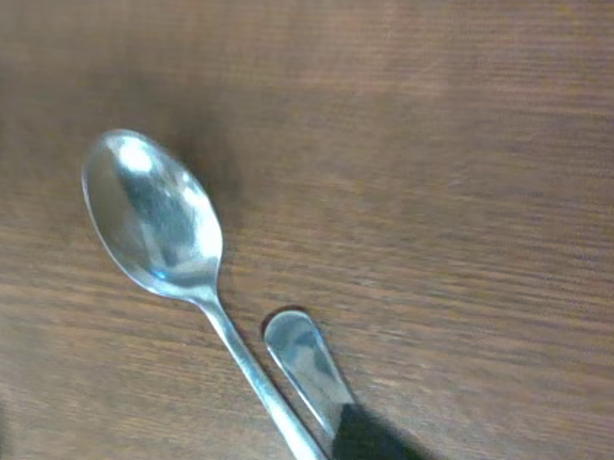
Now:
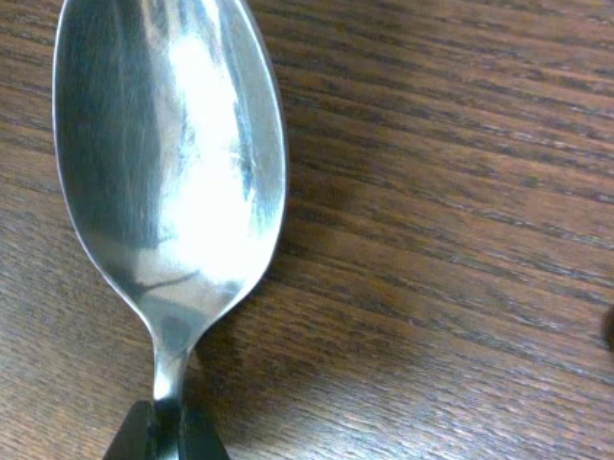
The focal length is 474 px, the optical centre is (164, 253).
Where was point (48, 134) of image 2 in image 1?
[0, 273]
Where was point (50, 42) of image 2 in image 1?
out of view
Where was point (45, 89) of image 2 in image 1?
out of view
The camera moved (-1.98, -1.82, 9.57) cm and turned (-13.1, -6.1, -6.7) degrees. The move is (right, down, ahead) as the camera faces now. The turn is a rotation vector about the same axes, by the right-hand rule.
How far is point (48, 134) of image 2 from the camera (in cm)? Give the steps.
In image 1: (0, 273)
Lens distortion: small
Without the rotation = (0, 273) rotated by (13.1, 6.1, 6.7) degrees = (57, 148)
Disparity in y = 148 − 134 = 14 px
Pixels from centre = 148 − 253 = -105 px
Depth = (focal length × move down − pixels from centre × move ahead) ÷ disparity = (474 × (-1.82) − (-105) × 9.57) ÷ 14 = (-862.68 − (-1004.85)) ÷ 14 = 142.17 ÷ 14 = 10.2 cm
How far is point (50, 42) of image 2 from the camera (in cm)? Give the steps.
In image 1: out of view, so can't triangulate
Estimated depth ≈ 9.4 cm
